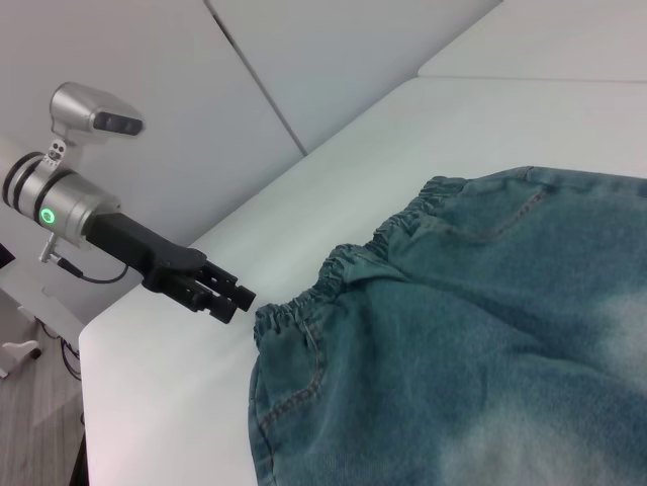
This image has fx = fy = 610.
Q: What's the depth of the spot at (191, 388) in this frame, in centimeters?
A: 62.4 cm
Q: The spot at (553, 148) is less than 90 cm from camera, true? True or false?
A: True
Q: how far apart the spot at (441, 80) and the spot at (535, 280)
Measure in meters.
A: 0.553 m
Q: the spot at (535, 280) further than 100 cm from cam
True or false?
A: False
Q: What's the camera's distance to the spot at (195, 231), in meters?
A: 0.996 m
